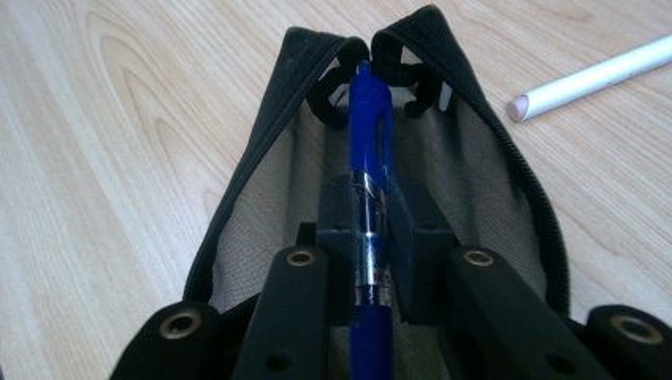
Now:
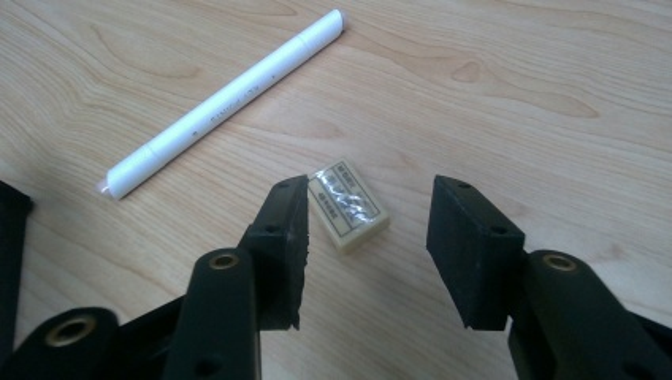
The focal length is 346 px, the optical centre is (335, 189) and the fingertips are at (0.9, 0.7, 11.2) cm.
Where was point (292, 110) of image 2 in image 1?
out of view
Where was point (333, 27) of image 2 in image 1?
out of view
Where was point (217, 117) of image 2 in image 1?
[632, 74]
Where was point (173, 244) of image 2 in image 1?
[574, 179]
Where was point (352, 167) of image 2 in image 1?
out of view
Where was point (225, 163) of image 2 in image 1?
[627, 120]
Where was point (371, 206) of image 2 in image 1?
out of view
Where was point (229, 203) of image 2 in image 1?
[633, 159]
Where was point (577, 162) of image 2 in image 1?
out of view
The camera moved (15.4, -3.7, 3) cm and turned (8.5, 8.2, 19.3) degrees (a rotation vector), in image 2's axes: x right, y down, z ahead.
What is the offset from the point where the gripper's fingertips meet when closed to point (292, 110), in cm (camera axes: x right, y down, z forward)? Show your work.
In image 1: out of view, so can't triangulate
Depth by eye ~ 17.0 cm
Right of the camera = (x - centre x) * depth / focal length = (292 - 335) * 17.0 / 346 = -2.1 cm
Down from the camera = (y - centre y) * depth / focal length = (110 - 189) * 17.0 / 346 = -3.9 cm
From the fingertips = (right, down, depth) - fingertips = (-2.1, -3.9, 17.0) - (0.9, 0.7, 11.2) = (-3.0, -4.6, 5.8) cm
If I closed now, would that point be between the fingertips? no
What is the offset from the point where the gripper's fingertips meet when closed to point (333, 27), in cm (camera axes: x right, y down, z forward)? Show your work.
In image 1: out of view, so can't triangulate
Depth by eye ~ 17.9 cm
Right of the camera = (x - centre x) * depth / focal length = (333 - 335) * 17.9 / 346 = -0.1 cm
Down from the camera = (y - centre y) * depth / focal length = (27 - 189) * 17.9 / 346 = -8.4 cm
From the fingertips = (right, down, depth) - fingertips = (-0.1, -8.4, 17.9) - (0.9, 0.7, 11.2) = (-1.0, -9.1, 6.7) cm
If I closed now, would that point be between the fingertips? no
